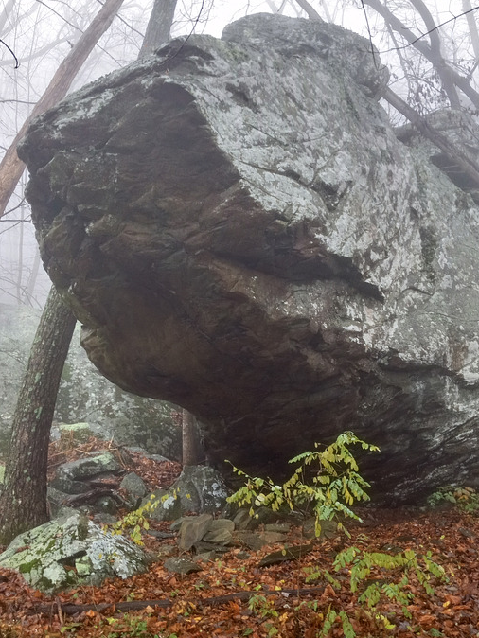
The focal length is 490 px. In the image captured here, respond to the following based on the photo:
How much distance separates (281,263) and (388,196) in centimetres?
251

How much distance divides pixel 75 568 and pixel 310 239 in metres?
4.43

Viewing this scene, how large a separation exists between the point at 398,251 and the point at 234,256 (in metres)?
2.73

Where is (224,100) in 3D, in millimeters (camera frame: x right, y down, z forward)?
(-170, -2540, 5635)

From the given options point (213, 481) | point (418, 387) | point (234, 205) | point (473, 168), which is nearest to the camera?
point (234, 205)

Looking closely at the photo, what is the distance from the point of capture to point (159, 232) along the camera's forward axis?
5599mm

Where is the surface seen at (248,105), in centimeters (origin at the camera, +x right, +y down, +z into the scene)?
(11, -260, 589)

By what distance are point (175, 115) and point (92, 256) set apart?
1.91 m

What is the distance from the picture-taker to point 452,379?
22.5 feet

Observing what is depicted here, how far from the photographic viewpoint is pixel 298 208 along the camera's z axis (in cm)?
571

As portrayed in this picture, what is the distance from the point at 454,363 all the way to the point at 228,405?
3.25 m

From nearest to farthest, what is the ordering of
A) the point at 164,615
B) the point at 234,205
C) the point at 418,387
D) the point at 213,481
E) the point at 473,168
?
1. the point at 164,615
2. the point at 234,205
3. the point at 418,387
4. the point at 213,481
5. the point at 473,168

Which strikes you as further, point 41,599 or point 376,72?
point 376,72

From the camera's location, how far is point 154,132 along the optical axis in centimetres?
542

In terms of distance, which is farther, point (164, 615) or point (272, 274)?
point (272, 274)

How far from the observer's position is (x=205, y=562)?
5672 mm

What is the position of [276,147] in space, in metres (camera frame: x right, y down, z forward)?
(0.46, -2.10, 5.93)

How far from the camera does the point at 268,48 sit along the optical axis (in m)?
6.63

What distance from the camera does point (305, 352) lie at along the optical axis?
19.8 ft

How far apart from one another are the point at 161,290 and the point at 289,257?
1609 mm

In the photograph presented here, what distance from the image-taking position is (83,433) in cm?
1031

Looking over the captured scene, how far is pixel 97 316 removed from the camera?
20.4 feet

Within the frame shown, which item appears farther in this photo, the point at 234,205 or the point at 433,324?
the point at 433,324
